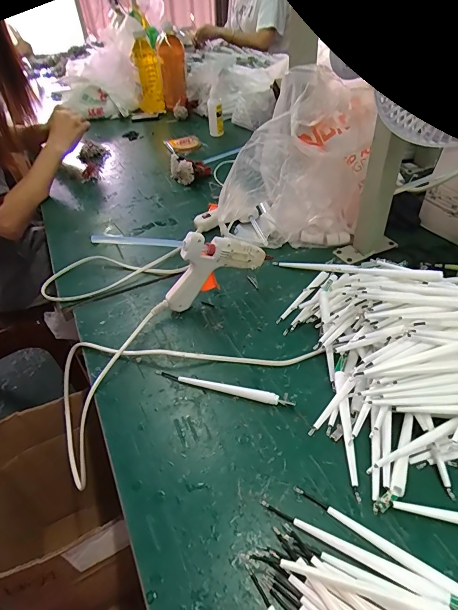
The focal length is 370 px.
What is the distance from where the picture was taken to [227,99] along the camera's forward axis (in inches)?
39.91

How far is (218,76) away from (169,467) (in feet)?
3.396

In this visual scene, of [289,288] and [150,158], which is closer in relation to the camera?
[289,288]

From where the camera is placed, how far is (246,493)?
328 mm

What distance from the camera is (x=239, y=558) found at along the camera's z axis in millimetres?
291

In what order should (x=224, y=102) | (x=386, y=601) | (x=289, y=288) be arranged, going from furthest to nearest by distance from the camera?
(x=224, y=102) > (x=289, y=288) > (x=386, y=601)

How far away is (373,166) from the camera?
1.587 ft

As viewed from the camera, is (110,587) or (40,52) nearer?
(110,587)

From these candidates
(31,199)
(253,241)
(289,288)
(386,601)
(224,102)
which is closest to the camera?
(386,601)

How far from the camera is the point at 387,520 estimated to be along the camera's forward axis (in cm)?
30.7

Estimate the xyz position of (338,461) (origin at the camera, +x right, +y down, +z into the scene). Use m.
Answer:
(0.101, 0.145, 0.342)

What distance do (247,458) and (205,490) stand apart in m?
0.048

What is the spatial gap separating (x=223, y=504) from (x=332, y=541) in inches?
3.63

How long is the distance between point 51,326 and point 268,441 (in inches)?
28.53

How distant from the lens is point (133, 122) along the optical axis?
1097 mm

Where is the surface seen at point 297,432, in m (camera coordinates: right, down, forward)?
(0.069, 0.127, 0.368)

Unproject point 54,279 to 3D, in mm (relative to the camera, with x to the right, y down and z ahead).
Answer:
(-268, -40, 567)

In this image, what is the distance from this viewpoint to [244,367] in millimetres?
428

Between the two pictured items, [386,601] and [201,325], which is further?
[201,325]

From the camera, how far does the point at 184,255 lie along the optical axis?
1.466ft

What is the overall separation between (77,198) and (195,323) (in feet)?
1.589

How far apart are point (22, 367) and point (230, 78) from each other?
4.084ft

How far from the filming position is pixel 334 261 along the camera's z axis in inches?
21.90
